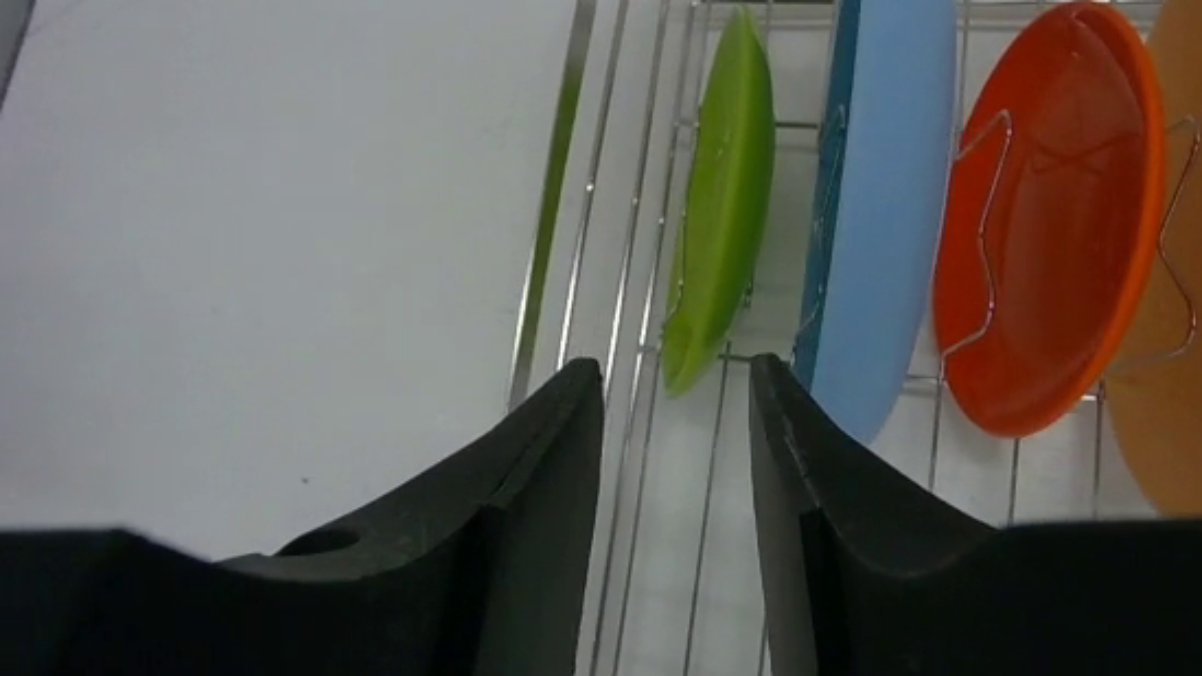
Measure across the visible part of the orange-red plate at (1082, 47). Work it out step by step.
Actual span ≈ 14.4 cm
Edges: (1016, 433), (1088, 4)
Span in pixels = √((1088 − 1016)² + (433 − 4)²) = 435 px
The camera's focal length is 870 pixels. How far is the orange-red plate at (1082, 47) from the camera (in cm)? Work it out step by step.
Distance from the camera = focal length × actual span ÷ span in pixels = 870 × 14.4 ÷ 435 = 28.8 cm
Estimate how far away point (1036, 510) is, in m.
0.354
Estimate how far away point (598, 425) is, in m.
0.140
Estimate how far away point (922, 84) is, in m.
0.208
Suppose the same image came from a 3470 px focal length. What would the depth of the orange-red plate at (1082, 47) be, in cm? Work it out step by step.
Distance from the camera = focal length × actual span ÷ span in pixels = 3470 × 14.4 ÷ 435 = 114.9 cm
